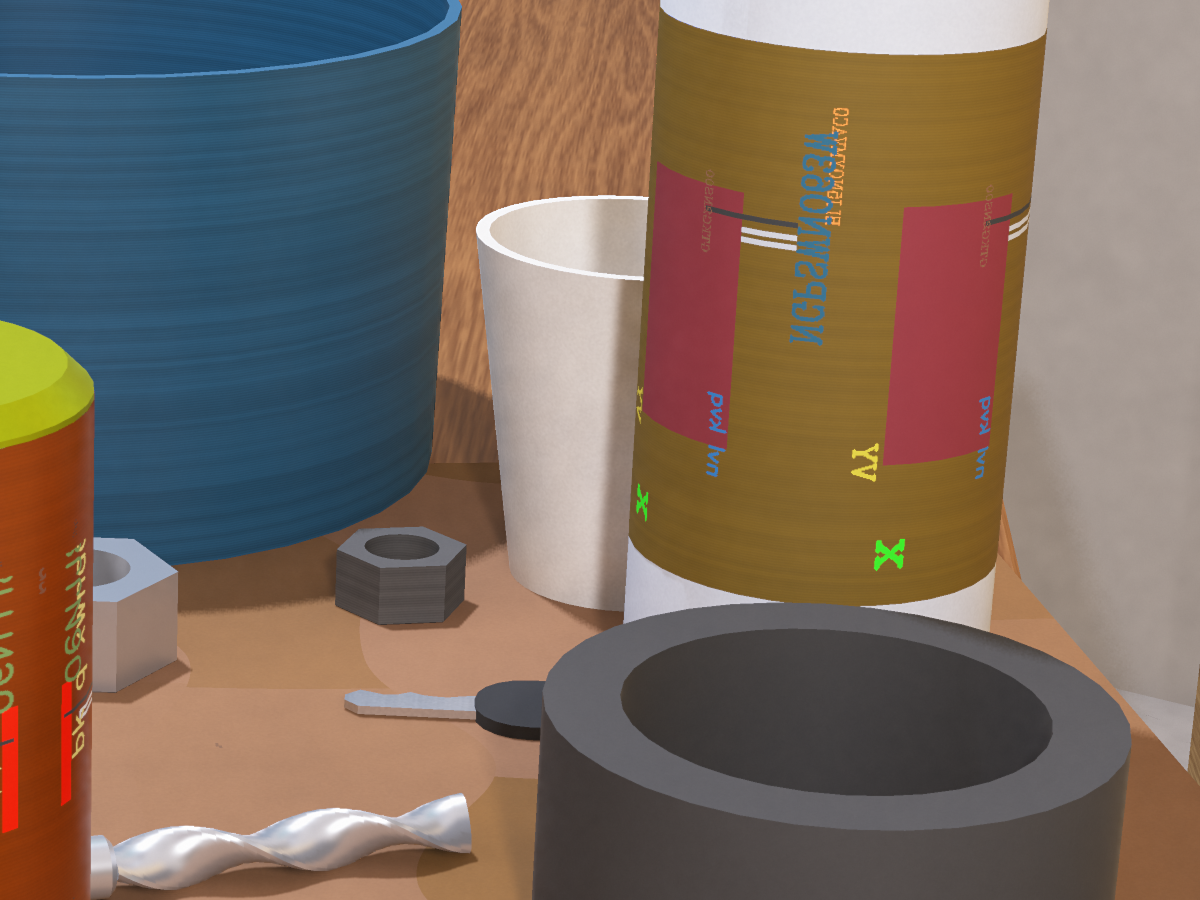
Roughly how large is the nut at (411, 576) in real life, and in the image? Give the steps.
Actual size ≈ 2.9 cm
Edge pixels: (336, 576), (464, 576)
Apparent size = 464 - 336 = 128 px
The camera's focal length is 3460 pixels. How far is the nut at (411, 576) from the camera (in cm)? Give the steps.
Depth = focal length × actual size / apparent size = 3460 × 2.9 / 128 = 78.4 cm
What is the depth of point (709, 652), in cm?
63.9
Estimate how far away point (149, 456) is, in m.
0.78
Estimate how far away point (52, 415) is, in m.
0.51
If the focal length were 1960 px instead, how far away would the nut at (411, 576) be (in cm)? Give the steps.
Depth = focal length × actual size / apparent size = 1960 × 2.9 / 128 = 44.4 cm
